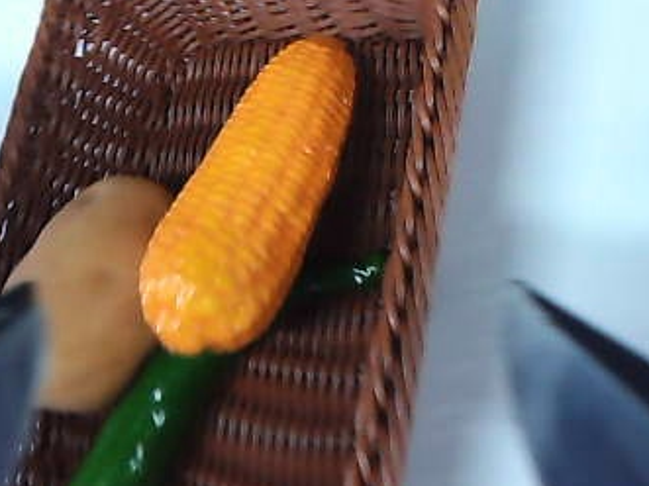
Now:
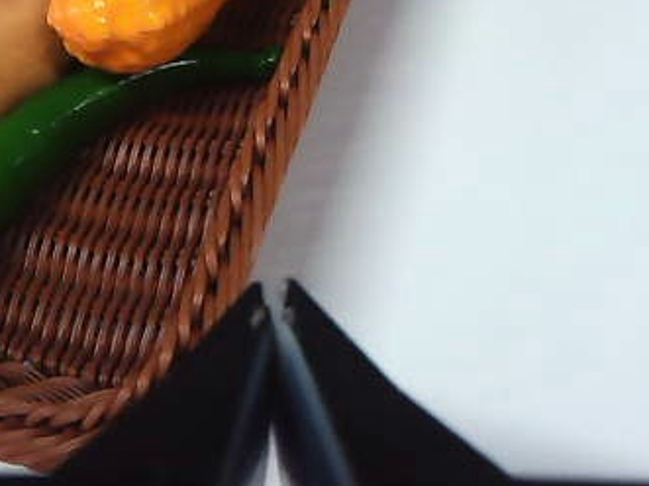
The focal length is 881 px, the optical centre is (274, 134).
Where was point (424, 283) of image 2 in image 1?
out of view
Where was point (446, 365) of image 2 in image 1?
out of view
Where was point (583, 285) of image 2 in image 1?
out of view
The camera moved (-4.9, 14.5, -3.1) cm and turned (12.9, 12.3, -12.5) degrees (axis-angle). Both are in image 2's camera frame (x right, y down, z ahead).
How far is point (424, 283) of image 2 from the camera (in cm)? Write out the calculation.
Same point in image 1: out of view, so can't triangulate
Estimated depth ≈ 28.7 cm
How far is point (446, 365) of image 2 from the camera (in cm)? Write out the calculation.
Same point in image 1: out of view, so can't triangulate
Estimated depth ≈ 26.9 cm
